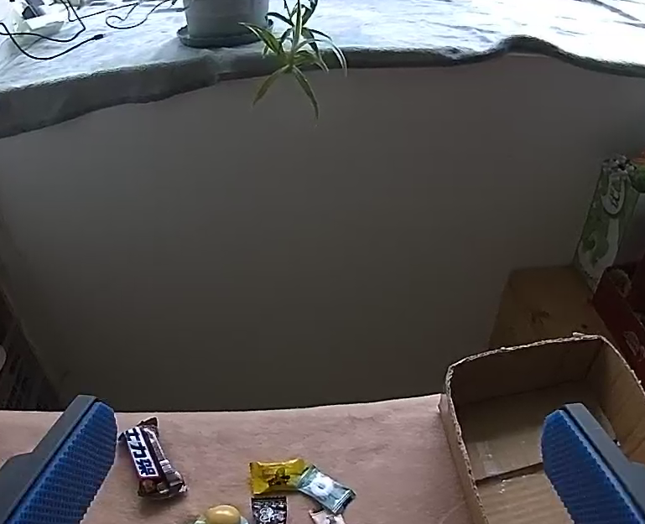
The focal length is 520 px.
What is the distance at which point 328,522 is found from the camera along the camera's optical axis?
0.368 metres

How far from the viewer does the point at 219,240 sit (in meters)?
0.847

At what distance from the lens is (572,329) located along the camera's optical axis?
847 millimetres

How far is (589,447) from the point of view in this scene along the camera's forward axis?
0.090 meters

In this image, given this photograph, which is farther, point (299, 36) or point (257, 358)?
point (257, 358)

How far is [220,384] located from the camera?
3.555 feet

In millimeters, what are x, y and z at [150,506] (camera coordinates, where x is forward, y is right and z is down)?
(377, -142, 203)

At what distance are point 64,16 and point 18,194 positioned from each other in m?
0.459

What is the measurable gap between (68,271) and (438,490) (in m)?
0.739

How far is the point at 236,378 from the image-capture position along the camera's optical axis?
1.077 metres

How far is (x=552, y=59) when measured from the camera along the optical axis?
70.2cm

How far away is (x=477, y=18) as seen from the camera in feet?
2.812

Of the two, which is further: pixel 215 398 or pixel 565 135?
pixel 215 398

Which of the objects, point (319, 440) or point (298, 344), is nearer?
point (319, 440)

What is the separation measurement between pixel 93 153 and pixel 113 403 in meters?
0.642

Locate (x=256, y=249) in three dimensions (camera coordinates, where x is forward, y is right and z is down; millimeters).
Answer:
(868, -112, -21)

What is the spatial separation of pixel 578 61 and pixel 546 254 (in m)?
0.399

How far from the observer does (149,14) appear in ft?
3.097

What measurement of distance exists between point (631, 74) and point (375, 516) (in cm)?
78.5

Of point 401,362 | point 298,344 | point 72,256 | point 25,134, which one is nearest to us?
point 25,134

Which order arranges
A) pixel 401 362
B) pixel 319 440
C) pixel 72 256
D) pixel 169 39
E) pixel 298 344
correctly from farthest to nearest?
pixel 401 362
pixel 298 344
pixel 72 256
pixel 169 39
pixel 319 440

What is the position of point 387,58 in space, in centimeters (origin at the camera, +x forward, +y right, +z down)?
(68.4, 9.1, -28.7)

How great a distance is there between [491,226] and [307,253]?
1.102 ft
